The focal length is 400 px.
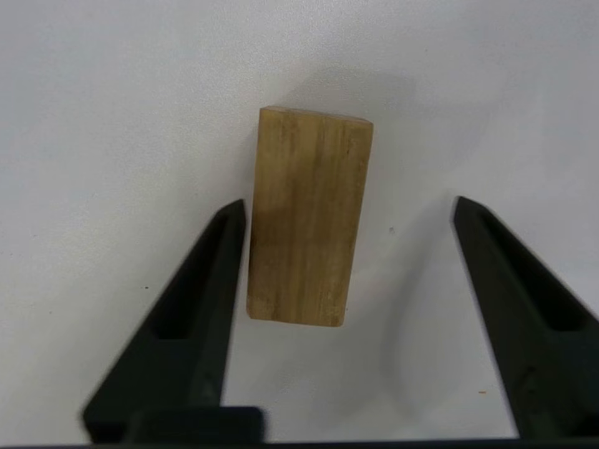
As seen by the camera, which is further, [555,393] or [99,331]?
[99,331]

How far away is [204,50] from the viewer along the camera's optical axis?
0.408 feet

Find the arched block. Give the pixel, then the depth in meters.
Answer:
(307, 216), 0.109 meters

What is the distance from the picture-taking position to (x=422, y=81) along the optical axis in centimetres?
12.6

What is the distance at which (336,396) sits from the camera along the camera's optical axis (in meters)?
0.16

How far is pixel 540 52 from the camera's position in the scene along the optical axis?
0.400ft

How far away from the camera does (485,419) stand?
16.7 centimetres

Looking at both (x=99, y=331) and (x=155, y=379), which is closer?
(x=155, y=379)

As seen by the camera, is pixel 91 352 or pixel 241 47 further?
pixel 91 352

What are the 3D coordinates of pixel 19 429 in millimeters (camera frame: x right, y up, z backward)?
(-116, -85, -172)

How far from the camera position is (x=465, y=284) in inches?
5.81

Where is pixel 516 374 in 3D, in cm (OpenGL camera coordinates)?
(4.9, -3.4, -8.7)

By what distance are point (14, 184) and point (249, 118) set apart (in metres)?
0.08

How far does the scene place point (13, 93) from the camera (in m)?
0.13

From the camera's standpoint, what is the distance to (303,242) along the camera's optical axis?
11.1 centimetres

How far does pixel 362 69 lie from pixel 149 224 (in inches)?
3.47

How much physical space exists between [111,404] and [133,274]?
0.275ft

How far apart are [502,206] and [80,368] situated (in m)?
0.17
